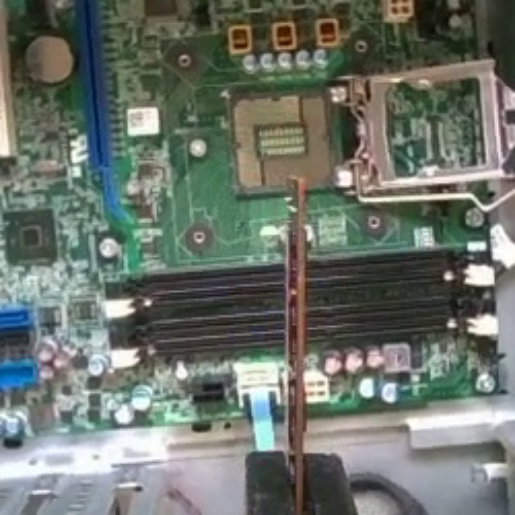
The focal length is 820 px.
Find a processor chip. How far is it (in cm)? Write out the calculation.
Pixel: (283, 141)
Opposite edges: (234, 145), (333, 141)
Apparent size = √((333 − 234)² + (145 − 141)²) = 99 px
Real size ≈ 4.2 cm
Depth = focal length × real size ÷ apparent size = 820 × 4.2 ÷ 99 = 34.8 cm
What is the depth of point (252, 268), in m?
0.345
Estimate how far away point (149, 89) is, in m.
0.346
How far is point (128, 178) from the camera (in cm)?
34.8
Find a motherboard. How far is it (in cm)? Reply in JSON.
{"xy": [136, 52], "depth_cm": 34.5}
